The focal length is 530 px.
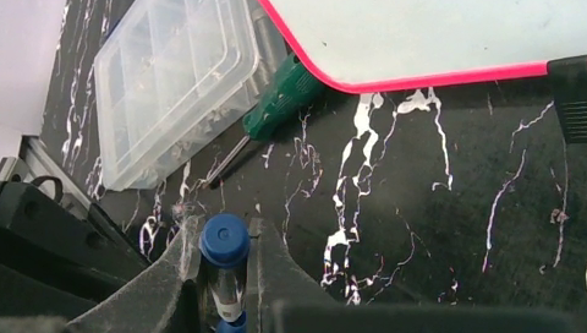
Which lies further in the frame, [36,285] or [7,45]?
[7,45]

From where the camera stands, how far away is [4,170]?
22.6 cm

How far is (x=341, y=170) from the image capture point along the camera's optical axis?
0.299 m

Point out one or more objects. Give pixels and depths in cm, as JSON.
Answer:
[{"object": "black clip", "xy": [575, 94], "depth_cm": 18.0}, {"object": "green-handled screwdriver", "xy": [278, 103], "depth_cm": 31.5}]

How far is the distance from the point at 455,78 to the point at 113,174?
0.295m

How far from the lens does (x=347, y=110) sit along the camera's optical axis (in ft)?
0.985

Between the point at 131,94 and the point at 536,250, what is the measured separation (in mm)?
314

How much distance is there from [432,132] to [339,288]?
0.098 m

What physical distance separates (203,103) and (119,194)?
21.8cm

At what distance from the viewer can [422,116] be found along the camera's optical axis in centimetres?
26.3

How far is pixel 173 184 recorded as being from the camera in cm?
43.5

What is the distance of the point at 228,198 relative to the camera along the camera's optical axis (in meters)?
0.377

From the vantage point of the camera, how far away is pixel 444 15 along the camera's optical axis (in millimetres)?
204

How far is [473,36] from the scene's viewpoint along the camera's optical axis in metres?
0.205

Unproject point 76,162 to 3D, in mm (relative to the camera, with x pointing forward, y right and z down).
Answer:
(608, -256, -5)

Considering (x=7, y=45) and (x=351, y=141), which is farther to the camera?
(x=7, y=45)

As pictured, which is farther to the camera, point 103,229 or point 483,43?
point 103,229

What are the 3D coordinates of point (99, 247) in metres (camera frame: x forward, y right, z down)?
(0.237, -0.089, 0.037)
